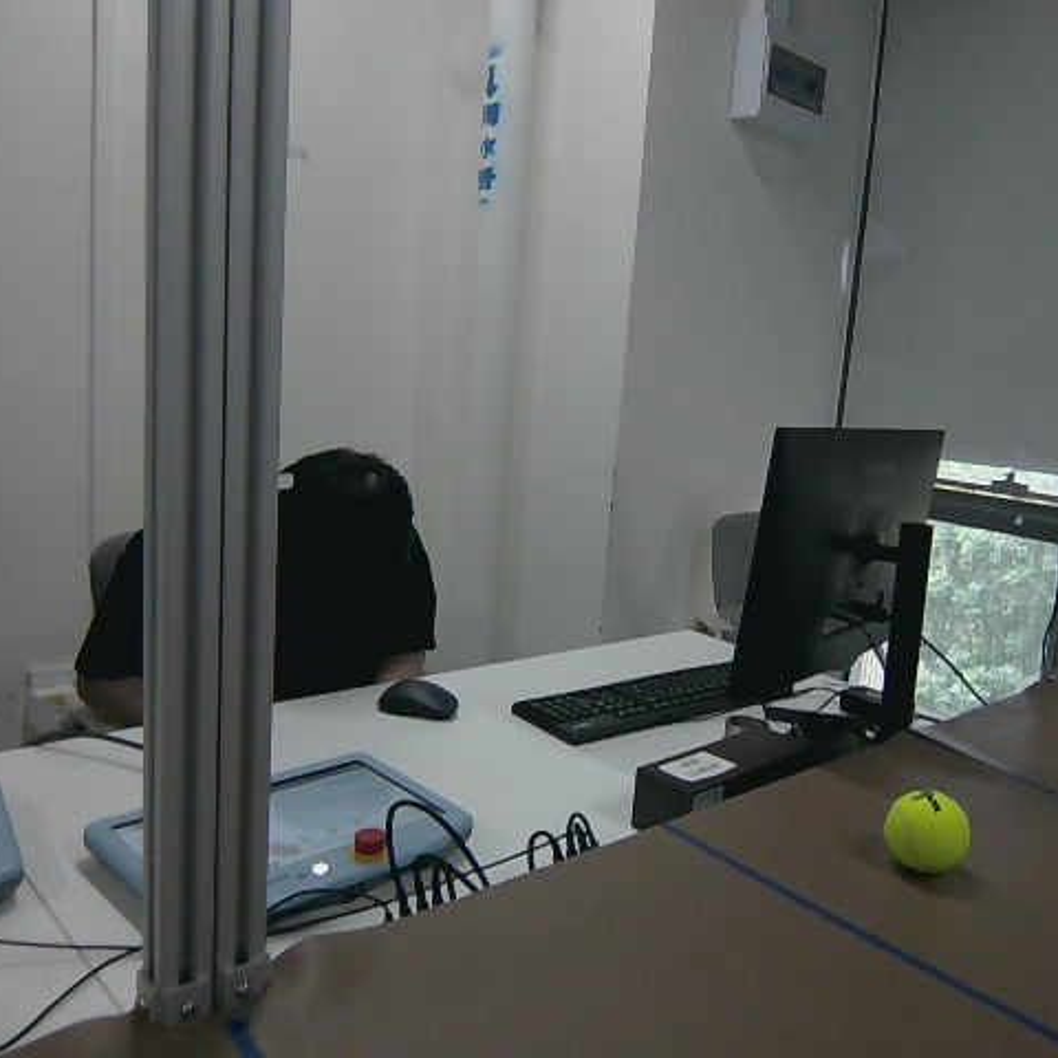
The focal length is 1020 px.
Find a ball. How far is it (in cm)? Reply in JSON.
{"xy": [926, 825], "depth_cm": 84.4}
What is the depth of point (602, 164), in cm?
252.9
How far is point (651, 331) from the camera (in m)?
2.568
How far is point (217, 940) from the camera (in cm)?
58.5
